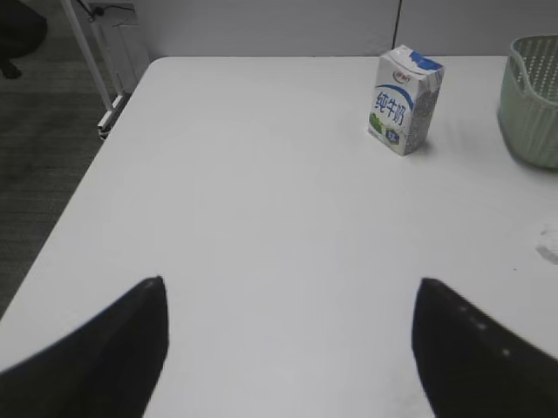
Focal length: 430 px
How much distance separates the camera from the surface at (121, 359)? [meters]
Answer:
The camera is 0.091 meters from the surface at (121, 359).
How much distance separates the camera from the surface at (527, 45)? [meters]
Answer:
The camera is 0.523 meters from the surface at (527, 45).
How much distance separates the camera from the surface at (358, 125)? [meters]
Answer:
The camera is 0.541 meters from the surface at (358, 125).
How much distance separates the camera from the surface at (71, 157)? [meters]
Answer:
The camera is 1.599 meters from the surface at (71, 157).
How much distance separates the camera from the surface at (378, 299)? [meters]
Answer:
The camera is 0.372 meters from the surface at (378, 299).
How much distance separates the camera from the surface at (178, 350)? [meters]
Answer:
The camera is 0.347 meters from the surface at (178, 350).
